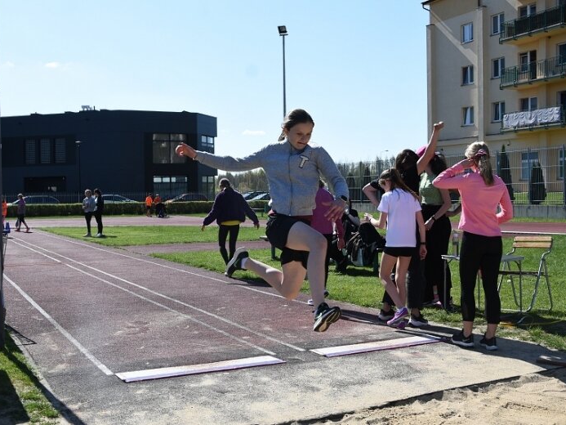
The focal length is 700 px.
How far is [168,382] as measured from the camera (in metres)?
5.97

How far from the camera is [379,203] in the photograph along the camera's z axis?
8.68 meters

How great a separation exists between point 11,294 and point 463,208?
769 centimetres

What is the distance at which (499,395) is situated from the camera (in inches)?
221

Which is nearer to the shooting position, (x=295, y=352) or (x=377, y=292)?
(x=295, y=352)

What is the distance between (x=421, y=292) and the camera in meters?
8.64

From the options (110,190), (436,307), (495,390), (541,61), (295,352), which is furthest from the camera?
(110,190)

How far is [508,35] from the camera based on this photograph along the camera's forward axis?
44.0 metres

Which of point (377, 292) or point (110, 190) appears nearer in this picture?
point (377, 292)

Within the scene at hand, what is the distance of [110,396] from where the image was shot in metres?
5.53

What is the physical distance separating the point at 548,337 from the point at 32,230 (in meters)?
31.1

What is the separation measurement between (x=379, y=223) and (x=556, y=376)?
9.71ft

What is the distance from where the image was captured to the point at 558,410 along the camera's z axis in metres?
5.24

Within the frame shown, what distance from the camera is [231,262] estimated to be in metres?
7.38

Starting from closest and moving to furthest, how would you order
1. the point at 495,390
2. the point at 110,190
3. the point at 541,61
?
the point at 495,390, the point at 541,61, the point at 110,190

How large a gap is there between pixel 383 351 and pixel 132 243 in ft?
58.2

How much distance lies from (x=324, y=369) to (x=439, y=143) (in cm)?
4552

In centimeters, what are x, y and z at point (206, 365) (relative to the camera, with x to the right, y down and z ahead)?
(-72, 143, 651)

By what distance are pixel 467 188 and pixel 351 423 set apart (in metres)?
3.40

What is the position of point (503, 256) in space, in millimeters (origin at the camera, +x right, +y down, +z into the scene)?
(2854, 566, 9106)

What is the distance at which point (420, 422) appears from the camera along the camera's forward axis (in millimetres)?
5001

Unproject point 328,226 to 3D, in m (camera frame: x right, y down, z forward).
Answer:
(0.69, 0.21, 10.49)

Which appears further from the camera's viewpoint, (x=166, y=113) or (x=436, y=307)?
(x=166, y=113)
